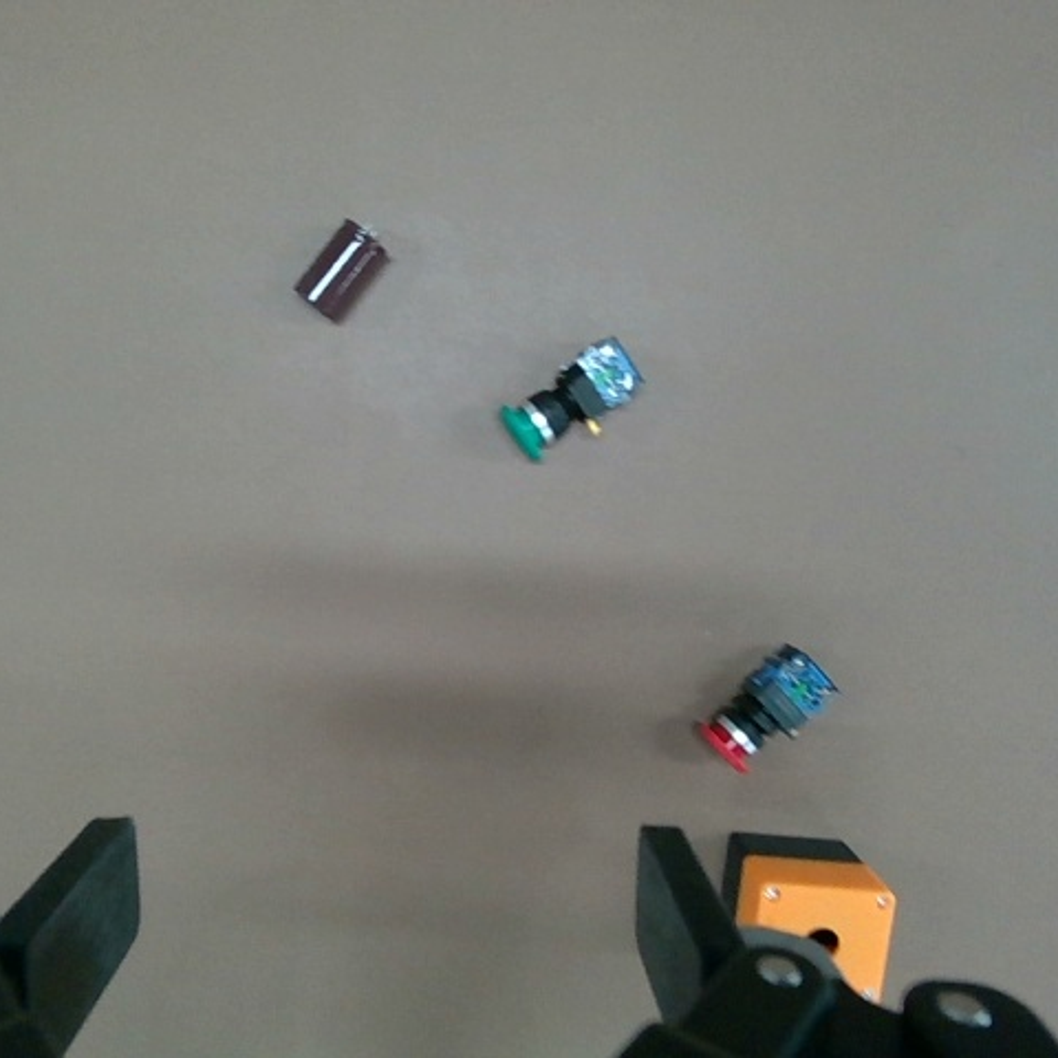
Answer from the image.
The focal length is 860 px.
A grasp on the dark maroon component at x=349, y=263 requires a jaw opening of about 0.032 metres.
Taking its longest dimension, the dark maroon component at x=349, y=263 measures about 0.053 metres.
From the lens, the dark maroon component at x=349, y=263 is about 0.480 metres away.
